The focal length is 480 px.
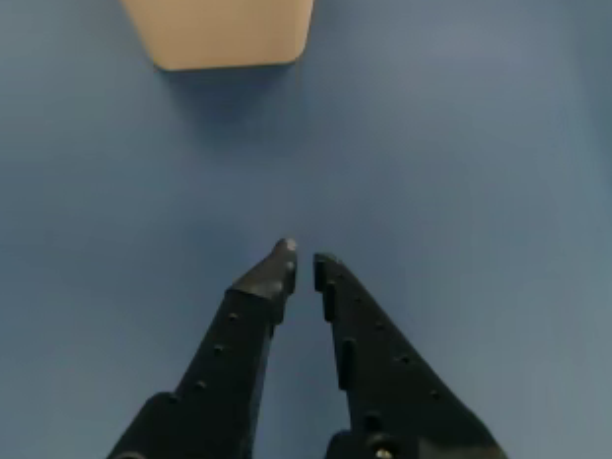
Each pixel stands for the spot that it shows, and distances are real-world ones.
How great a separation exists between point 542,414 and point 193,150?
18.9 centimetres

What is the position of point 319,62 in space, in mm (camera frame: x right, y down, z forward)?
(7, -85, 237)

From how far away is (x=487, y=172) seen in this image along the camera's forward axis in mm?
240

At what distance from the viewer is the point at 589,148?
0.807ft

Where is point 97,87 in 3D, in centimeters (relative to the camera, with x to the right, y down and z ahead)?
(-10.2, -6.9, 22.5)

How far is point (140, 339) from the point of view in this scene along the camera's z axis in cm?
21.4

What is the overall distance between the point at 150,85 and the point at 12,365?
0.135m

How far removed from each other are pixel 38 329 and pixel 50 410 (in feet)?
0.105

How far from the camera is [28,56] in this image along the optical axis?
22.3 centimetres

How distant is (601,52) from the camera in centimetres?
25.0

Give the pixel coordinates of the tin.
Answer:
(227, 4)

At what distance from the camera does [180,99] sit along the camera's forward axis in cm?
22.8

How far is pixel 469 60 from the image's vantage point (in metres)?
0.244

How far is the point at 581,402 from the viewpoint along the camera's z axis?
225 millimetres

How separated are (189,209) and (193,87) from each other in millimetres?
61
